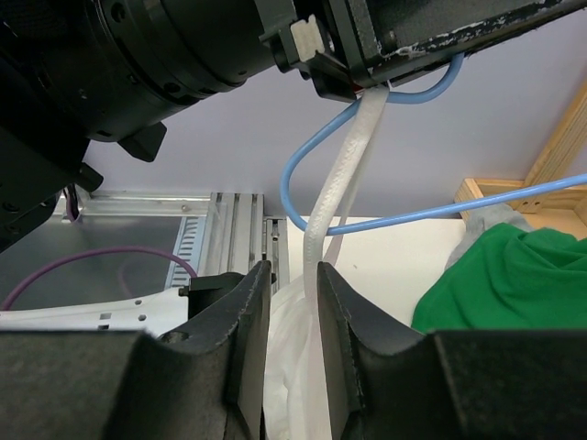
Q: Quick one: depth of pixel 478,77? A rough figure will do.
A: 19 in
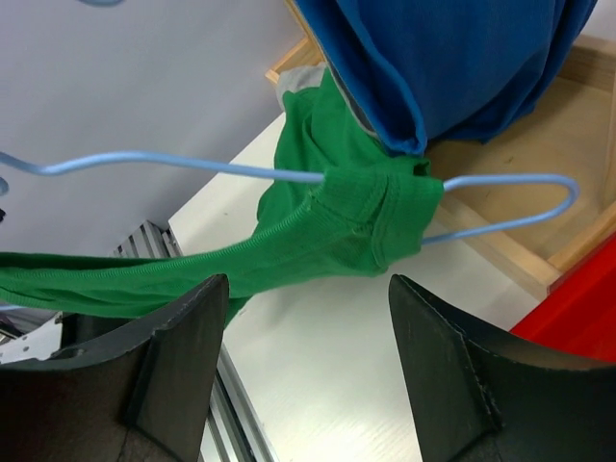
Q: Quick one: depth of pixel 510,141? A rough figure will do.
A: 17 in
